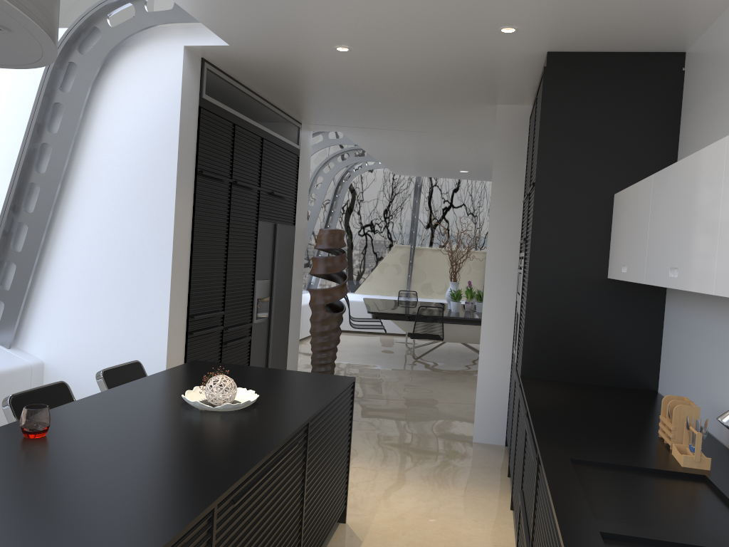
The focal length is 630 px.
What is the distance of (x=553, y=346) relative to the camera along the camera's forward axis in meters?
3.95

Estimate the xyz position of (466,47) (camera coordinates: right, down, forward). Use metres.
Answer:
(0.64, -1.42, 3.96)

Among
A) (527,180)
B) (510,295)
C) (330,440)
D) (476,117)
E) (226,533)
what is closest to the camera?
(226,533)

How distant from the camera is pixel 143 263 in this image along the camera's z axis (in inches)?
174

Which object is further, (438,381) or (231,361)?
(438,381)

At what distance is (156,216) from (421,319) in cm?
474

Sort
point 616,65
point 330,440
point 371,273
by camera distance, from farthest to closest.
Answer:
1. point 371,273
2. point 616,65
3. point 330,440

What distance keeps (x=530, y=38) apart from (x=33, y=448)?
3.29m

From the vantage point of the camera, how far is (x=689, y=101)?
143 inches

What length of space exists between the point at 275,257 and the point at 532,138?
2755 millimetres

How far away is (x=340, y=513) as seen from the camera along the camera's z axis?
11.6 ft

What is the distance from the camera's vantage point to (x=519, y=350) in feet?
14.9

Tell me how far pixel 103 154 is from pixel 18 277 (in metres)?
1.08

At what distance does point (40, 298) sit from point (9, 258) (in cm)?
35

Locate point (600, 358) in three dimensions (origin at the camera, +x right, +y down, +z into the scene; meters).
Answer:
(1.46, 0.53, 3.90)

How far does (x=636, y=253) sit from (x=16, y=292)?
4.11m

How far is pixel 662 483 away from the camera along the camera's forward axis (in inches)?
87.7

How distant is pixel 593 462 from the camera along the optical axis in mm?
2376

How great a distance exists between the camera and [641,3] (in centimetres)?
313

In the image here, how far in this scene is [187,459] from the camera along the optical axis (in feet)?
6.92

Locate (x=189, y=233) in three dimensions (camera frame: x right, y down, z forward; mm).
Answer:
(-1266, -291, 4573)

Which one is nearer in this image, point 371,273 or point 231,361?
point 231,361

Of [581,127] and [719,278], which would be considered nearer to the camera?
[719,278]
